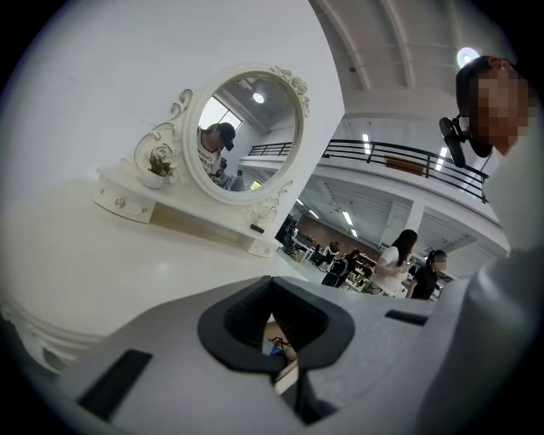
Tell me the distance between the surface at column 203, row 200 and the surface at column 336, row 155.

3.61 m.

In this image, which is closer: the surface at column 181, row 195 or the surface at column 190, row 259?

The surface at column 190, row 259.

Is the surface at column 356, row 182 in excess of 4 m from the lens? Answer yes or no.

No.

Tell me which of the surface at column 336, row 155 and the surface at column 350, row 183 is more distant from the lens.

The surface at column 336, row 155.

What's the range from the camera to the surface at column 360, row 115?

2.73 m.

